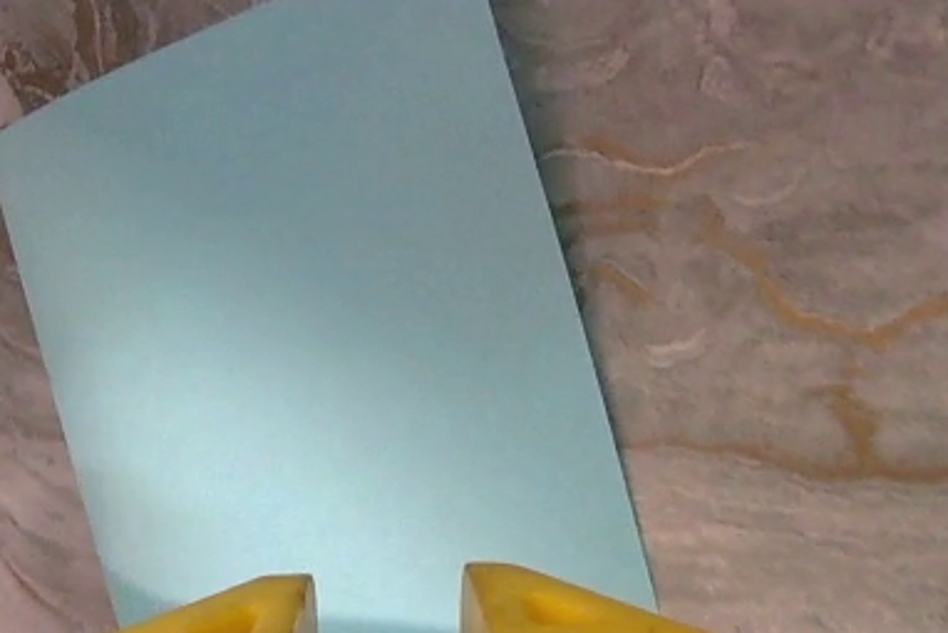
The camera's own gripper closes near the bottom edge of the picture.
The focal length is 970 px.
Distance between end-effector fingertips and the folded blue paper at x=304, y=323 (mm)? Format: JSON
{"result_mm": 59}
